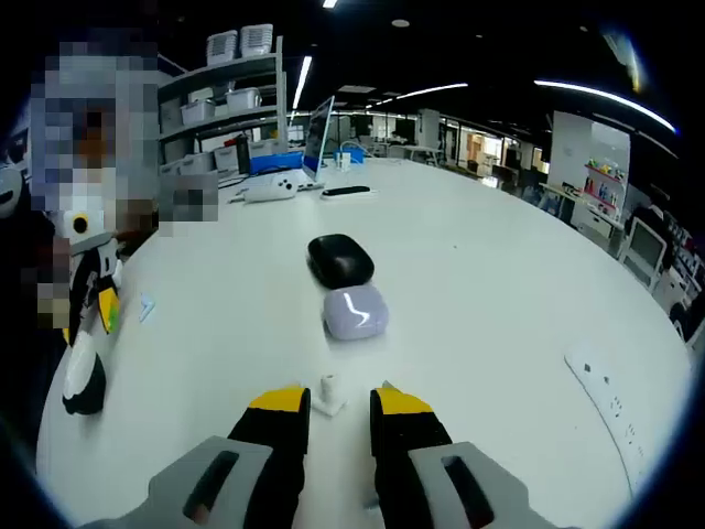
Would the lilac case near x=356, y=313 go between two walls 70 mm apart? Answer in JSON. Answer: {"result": true}
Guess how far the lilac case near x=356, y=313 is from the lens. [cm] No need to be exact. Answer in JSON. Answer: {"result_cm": 17}
